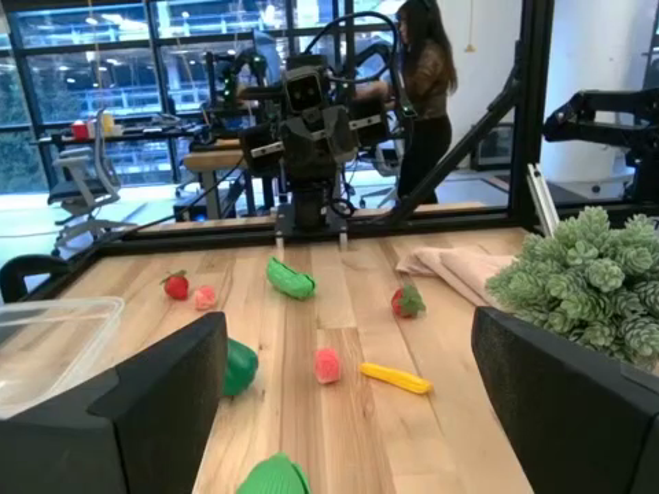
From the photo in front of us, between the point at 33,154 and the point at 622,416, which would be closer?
the point at 622,416

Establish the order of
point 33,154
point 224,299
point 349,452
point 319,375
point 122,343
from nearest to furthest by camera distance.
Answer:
1. point 349,452
2. point 319,375
3. point 122,343
4. point 224,299
5. point 33,154

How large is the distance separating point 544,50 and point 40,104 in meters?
4.547

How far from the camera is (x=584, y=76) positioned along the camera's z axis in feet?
12.780

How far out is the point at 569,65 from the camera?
386.5 cm

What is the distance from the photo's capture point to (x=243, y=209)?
3363mm

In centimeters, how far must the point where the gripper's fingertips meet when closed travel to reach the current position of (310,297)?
45.6

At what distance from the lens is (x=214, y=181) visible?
2.144 m

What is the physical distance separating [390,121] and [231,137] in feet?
6.298

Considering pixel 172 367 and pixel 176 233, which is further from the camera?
pixel 176 233

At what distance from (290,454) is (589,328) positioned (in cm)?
22.4

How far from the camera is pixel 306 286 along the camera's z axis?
1.817 ft

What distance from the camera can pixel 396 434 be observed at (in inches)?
13.14

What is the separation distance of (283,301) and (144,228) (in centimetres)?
43.2

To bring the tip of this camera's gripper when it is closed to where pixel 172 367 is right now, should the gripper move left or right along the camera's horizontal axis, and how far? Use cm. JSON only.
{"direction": "left", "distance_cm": 3.1}

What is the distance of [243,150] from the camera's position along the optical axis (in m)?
0.572

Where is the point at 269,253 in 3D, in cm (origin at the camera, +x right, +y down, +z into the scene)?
(-9.9, 1.0, 73.0)

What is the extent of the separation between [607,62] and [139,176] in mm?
4210

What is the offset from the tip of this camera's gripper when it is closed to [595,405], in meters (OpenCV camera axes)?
(0.036, 0.004, -0.042)

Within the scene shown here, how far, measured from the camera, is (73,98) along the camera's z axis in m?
3.966

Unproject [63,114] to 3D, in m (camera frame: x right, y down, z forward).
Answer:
(-2.477, -1.234, 4.001)

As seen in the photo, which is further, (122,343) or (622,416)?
(122,343)

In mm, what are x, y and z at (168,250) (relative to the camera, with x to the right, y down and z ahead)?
(-281, 6, 760)

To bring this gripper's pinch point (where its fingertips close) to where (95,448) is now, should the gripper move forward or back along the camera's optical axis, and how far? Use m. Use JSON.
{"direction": "back", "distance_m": 0.058}

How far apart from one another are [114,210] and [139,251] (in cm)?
330.4

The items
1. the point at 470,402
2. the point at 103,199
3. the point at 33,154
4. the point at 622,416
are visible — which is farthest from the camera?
the point at 33,154

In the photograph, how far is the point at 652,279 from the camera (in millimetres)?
295
